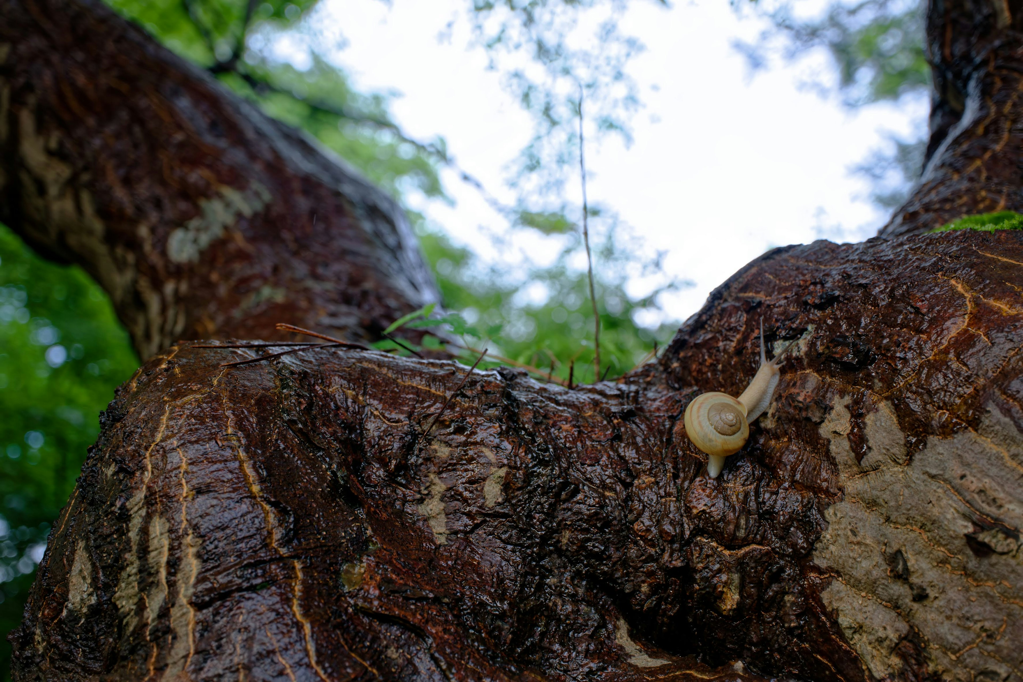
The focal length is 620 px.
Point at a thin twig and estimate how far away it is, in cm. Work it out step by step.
Position in the image: (587, 242)
Edge pixels: (579, 85), (597, 375)
Apparent size = √((597 - 579)² + (375 - 85)²) = 291 px
True size ≈ 10.5 cm
Distance from the camera = focal length · true size / apparent size = 620 · 10.5 / 291 = 22.4 cm
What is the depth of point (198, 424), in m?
0.134
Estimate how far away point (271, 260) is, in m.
0.305
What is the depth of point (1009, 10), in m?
0.231
